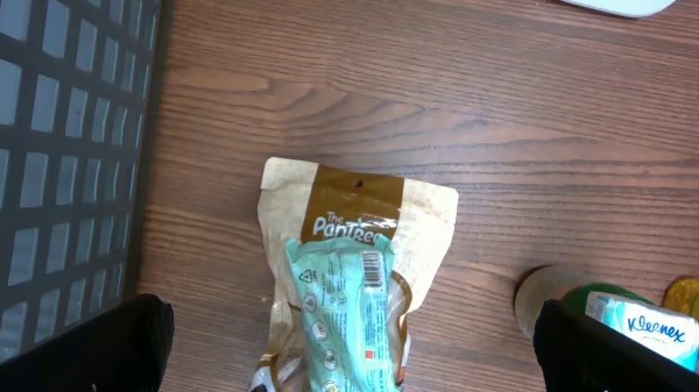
Is the yellow bottle at pixel <693, 293> beyond where the jaws end up after a 10in advance along their pointing direction? Yes or no? no
quick check: the yellow bottle at pixel <693, 293> left or right of the tool tip right
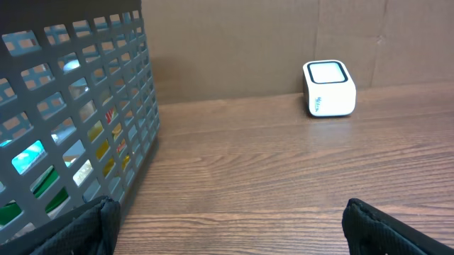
Is the grey basket at pixel <37, 123> beyond where the jaws end up after a 1.4in advance along their pointing direction? Yes or no? yes
quick check: the grey basket at pixel <37, 123> left or right of the tool tip left
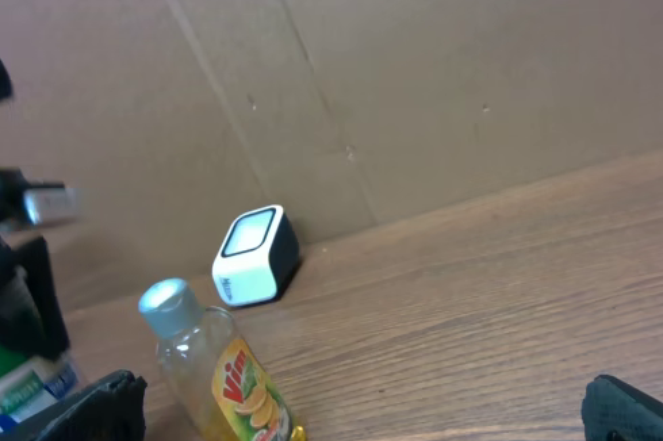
Is the bottle at pixel <223, 390> beyond where the jaws end up after a 10in advance along their pointing direction? Yes or no? no
quick check: the bottle at pixel <223, 390> left or right of the tool tip left
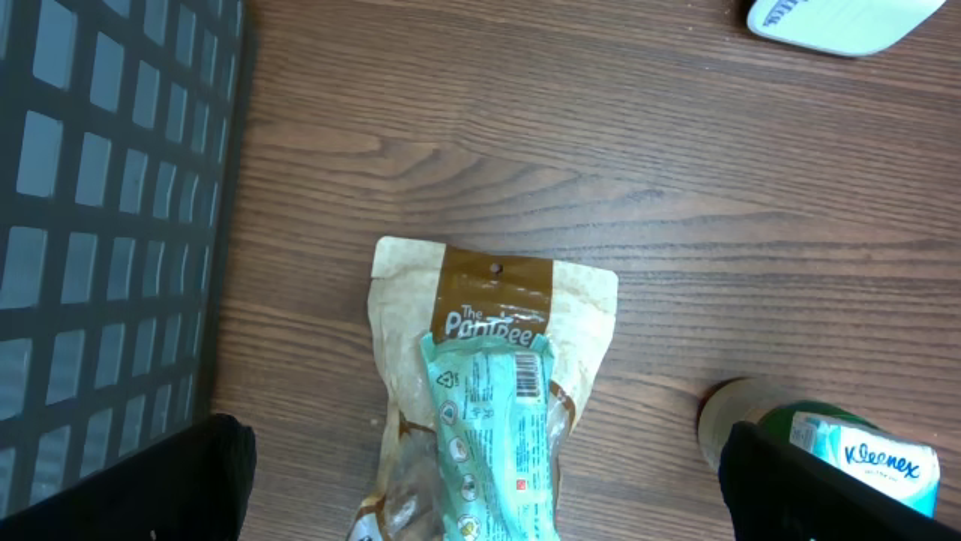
Is the teal packet at pixel <488, 374> beyond where the jaws end up after a 4in advance along their pointing direction? Yes or no? yes
quick check: the brown snack bag at pixel <452, 292> left or right of the tool tip left
